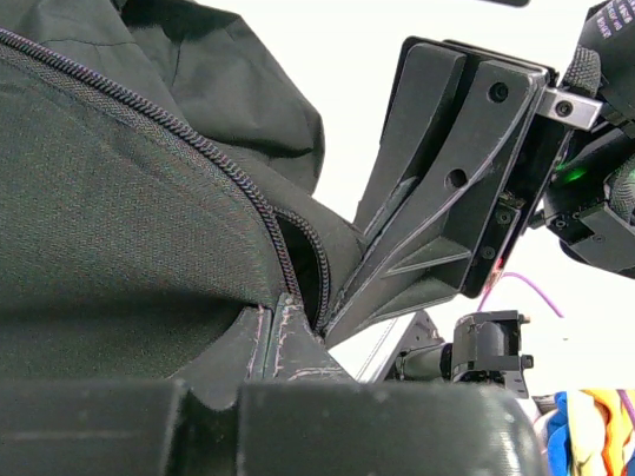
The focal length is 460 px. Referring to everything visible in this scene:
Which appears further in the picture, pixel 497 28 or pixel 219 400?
pixel 497 28

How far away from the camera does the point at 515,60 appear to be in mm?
176

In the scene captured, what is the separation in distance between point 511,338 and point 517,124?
0.321 metres

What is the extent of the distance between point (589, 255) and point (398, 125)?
161mm

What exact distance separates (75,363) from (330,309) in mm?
86

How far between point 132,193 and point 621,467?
721 mm

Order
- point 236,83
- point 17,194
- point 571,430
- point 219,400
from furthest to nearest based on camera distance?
point 571,430 > point 236,83 > point 17,194 > point 219,400

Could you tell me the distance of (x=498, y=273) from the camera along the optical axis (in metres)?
0.220

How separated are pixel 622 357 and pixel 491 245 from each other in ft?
0.938

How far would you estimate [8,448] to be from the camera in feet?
0.100

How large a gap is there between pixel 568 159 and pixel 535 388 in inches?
10.31

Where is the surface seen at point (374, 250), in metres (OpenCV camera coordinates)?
(0.021, 0.005, 0.177)

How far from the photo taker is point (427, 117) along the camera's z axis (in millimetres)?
179

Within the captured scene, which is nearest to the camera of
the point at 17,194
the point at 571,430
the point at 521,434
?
the point at 521,434

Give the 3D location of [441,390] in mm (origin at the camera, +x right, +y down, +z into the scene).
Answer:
(9, 11, 34)

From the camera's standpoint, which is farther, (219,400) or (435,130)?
(435,130)

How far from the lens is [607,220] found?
25.3 centimetres

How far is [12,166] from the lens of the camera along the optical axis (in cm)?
12.9

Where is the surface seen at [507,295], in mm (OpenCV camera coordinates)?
(291, 88, 721)

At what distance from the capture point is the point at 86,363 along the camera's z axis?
137 millimetres

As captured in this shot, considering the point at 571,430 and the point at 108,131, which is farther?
the point at 571,430

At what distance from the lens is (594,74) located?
183mm

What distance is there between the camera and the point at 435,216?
175mm
